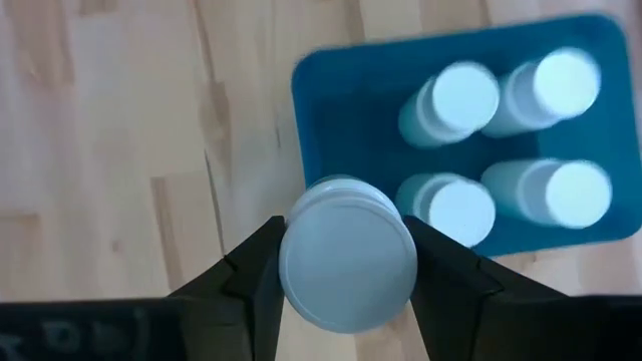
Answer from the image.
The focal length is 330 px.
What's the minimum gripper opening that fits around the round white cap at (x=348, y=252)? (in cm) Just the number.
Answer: 3.5
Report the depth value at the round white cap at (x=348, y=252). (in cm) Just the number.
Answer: 8.2
